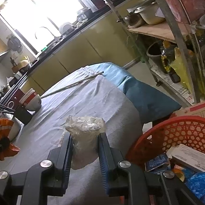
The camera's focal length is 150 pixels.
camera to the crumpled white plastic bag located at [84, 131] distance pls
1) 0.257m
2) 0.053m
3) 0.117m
3)
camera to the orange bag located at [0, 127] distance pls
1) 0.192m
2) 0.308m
1)
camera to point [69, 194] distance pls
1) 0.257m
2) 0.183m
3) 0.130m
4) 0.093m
1)
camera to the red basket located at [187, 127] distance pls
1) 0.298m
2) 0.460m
1)
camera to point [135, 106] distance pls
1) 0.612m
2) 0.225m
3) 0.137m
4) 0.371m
4)
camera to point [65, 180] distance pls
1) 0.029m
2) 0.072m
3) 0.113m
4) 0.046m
2)
